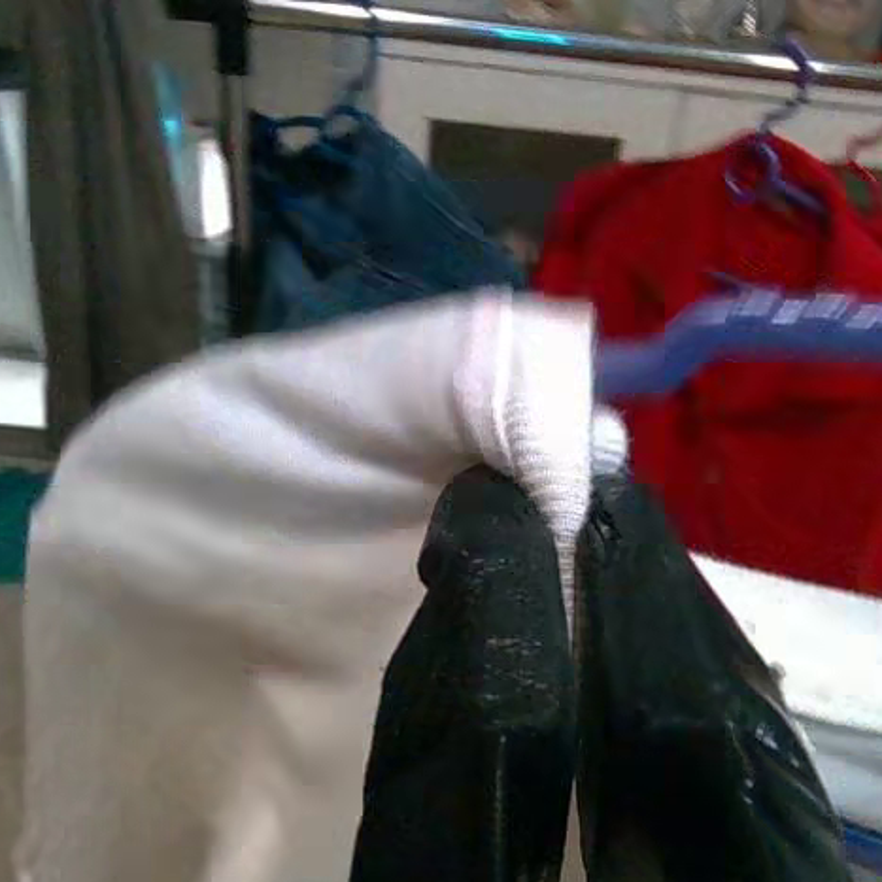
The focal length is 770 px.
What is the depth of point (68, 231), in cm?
108.6
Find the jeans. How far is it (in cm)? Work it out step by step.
Location: (363, 231)
Edges: (383, 130), (390, 305)
Size in the image = √((390 - 383)² + (305 - 130)²) = 175 px
True size ≈ 11.2 cm
Distance from the camera = focal length · true size / size in the image = 770 · 11.2 / 175 = 49.3 cm
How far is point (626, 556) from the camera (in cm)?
7.3
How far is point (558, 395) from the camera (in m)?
0.085
